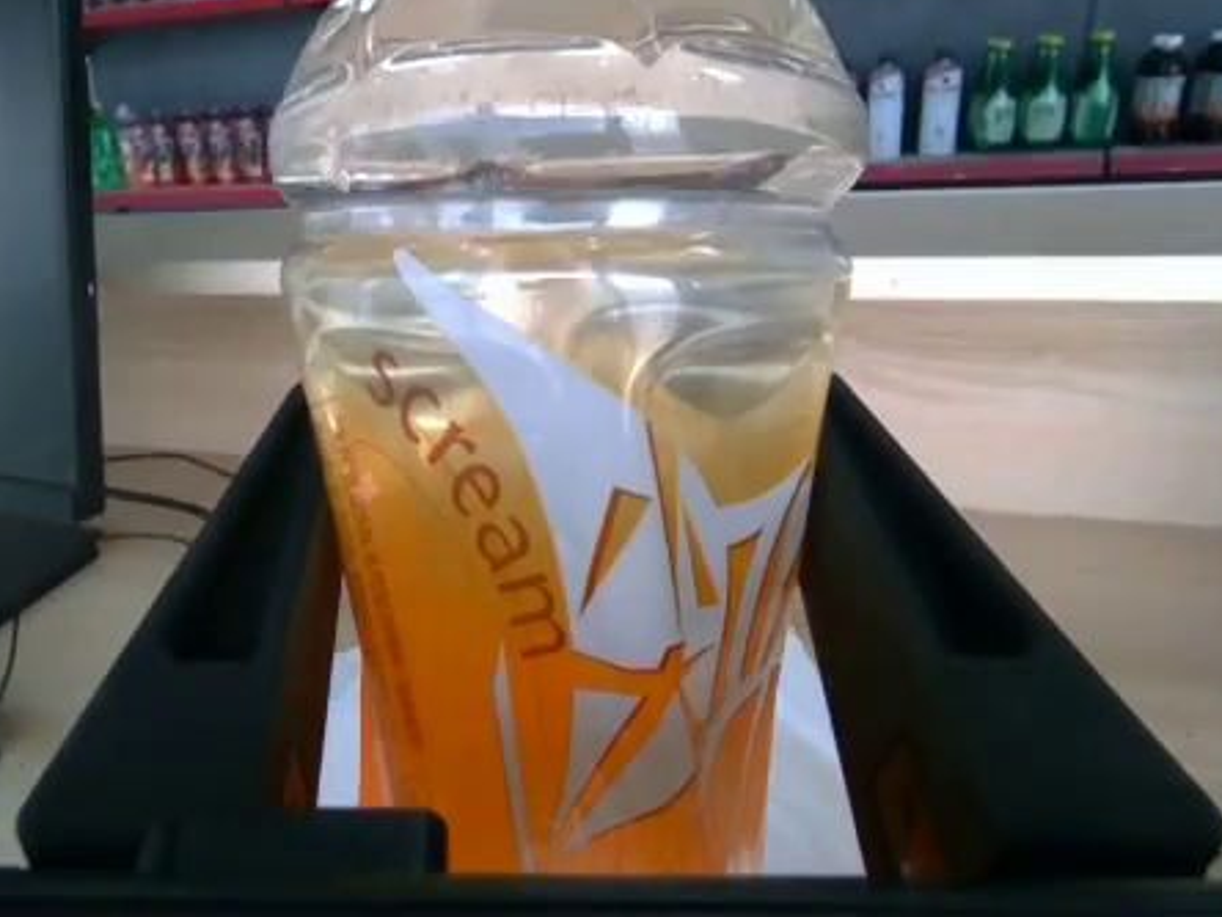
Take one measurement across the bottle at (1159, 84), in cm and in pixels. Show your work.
Actual span ≈ 18.5 cm
Edges: (1152, 145), (1166, 33)
Span in the image = √((1166 - 1152)² + (145 - 33)²) = 113 px
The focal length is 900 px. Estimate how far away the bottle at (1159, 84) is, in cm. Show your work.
Distance from the camera = focal length × actual span / span in the image = 900 × 18.5 / 113 = 147.3 cm
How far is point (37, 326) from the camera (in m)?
0.342
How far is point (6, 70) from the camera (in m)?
0.320
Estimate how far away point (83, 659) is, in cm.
43.6
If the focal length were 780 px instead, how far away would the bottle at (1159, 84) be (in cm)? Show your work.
Distance from the camera = focal length × actual span / span in the image = 780 × 18.5 / 113 = 127.7 cm
